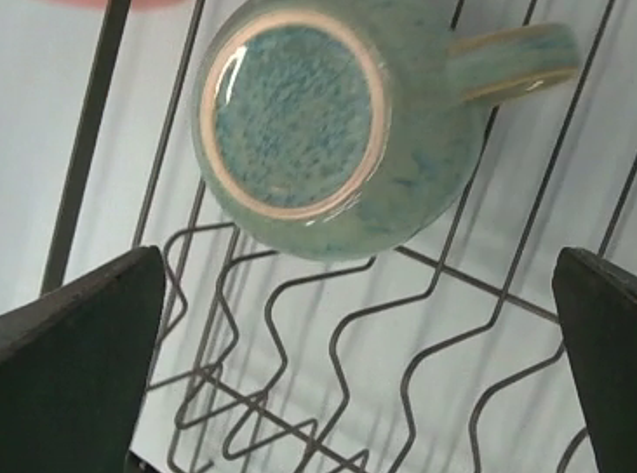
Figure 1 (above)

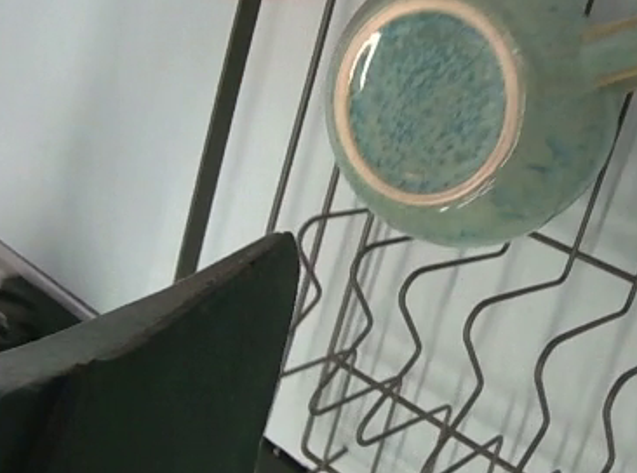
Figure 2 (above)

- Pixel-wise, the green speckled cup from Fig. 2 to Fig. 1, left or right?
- Left.
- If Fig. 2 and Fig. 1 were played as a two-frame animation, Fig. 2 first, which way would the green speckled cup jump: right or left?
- Left.
